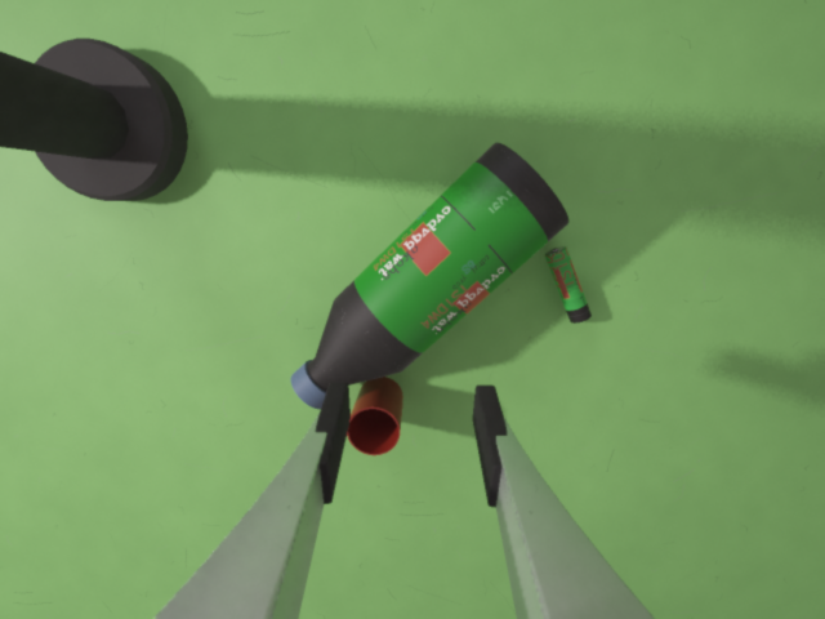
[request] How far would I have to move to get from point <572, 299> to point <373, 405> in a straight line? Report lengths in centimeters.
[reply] 14.5
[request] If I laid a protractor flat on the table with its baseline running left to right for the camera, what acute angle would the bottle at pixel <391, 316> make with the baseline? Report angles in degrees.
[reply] 44
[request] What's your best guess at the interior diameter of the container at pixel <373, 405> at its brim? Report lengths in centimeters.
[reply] 3.1
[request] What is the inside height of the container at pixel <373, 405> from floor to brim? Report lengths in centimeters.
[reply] 4.1
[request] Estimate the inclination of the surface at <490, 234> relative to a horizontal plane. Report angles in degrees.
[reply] 1
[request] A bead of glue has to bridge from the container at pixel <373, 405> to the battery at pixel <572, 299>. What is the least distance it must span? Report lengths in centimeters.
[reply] 12.7
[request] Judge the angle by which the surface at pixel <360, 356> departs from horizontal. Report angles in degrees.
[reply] 25
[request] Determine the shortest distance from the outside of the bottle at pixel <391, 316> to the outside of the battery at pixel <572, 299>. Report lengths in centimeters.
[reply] 1.7
